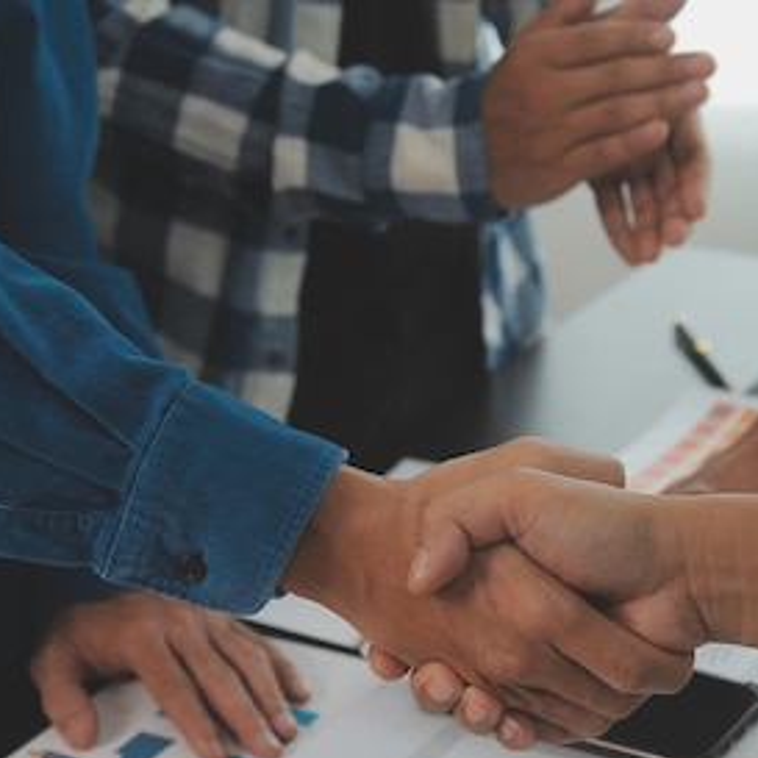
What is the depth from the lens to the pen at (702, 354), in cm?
166.1
